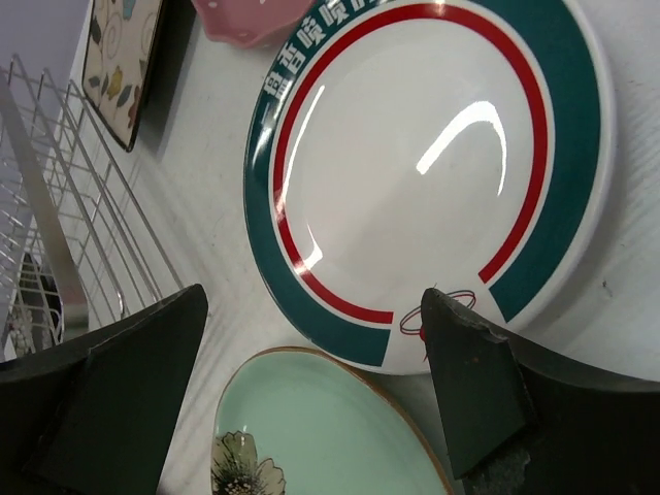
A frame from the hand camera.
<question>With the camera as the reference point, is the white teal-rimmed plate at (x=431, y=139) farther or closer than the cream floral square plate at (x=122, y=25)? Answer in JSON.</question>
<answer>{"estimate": "closer"}</answer>
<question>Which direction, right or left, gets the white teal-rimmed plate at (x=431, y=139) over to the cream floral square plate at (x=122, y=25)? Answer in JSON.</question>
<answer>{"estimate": "left"}</answer>
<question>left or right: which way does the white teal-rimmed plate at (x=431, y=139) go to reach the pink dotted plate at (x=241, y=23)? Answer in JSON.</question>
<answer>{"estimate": "left"}</answer>
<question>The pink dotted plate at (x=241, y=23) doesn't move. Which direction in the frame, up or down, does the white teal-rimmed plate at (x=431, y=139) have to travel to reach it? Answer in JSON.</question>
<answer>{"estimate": "up"}</answer>
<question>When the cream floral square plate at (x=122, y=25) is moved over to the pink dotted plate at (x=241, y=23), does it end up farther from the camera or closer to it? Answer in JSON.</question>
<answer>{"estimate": "closer"}</answer>
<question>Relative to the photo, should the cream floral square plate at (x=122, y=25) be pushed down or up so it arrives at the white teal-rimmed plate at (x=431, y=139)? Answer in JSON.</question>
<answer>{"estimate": "down"}</answer>
